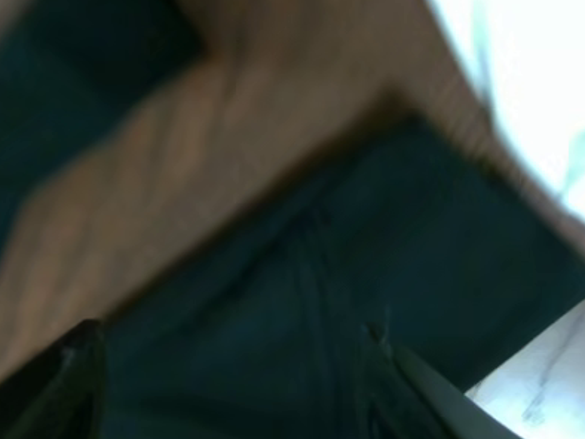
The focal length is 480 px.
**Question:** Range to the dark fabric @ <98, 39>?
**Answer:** It's 23.1 cm away.

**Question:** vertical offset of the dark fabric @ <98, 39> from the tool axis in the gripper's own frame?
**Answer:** Move 3.8 cm up.

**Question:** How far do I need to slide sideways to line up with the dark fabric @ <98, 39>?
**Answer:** 6.5 cm left or so.

